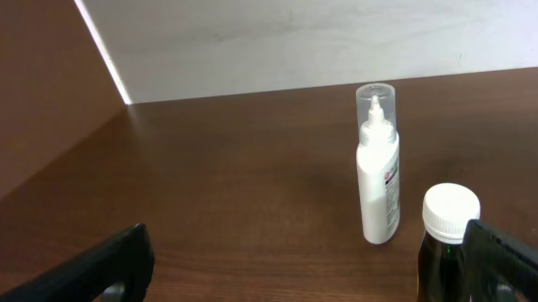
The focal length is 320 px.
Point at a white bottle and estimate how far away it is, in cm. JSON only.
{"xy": [378, 149], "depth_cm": 24.5}
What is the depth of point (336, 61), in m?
0.62
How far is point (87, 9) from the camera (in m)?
0.65
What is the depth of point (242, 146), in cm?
49.8
